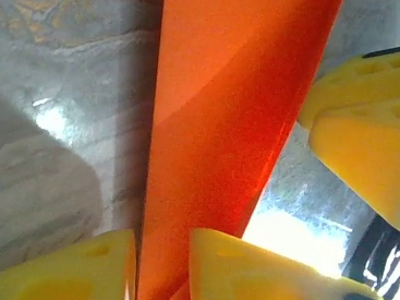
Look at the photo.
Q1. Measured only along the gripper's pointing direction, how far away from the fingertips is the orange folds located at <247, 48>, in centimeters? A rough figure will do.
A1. 4 centimeters

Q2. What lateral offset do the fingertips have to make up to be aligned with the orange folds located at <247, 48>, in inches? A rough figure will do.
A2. 1 inch to the right

